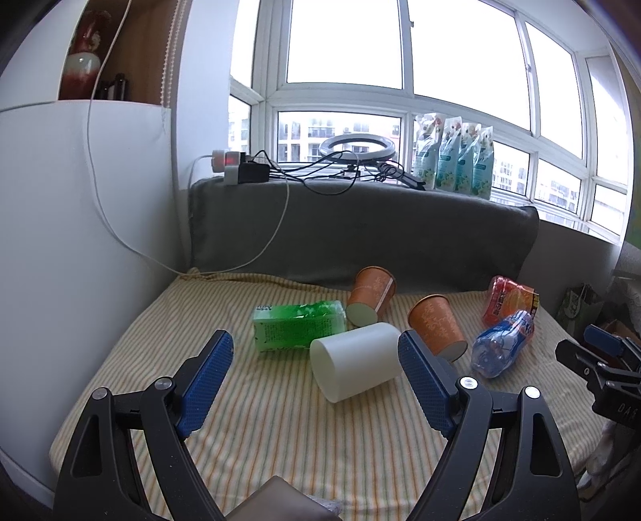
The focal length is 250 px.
In the real scene, the blue bottle pack at pixel (502, 346) and the striped mat at pixel (280, 432) are separated by 0.277 metres, point to point.
As far as I can tell, the green packet at pixel (298, 325) is 0.298 metres from the camera.
As far as I can tell, the point at (196, 242) is 0.513 metres from the camera.
The 3D distance between the white cup at pixel (355, 362) and the grey cushion at pixel (360, 228) comes to 0.306 metres.
Given the grey cushion at pixel (360, 228) and the blue bottle pack at pixel (502, 346), the farther one from the lens is the grey cushion.
From the camera's viewpoint, the farther of the orange pack at pixel (506, 299) and the white cup at pixel (355, 362) is the orange pack.
The point at (236, 115) sits deeper in the scene than the point at (175, 281), by 0.415 metres.
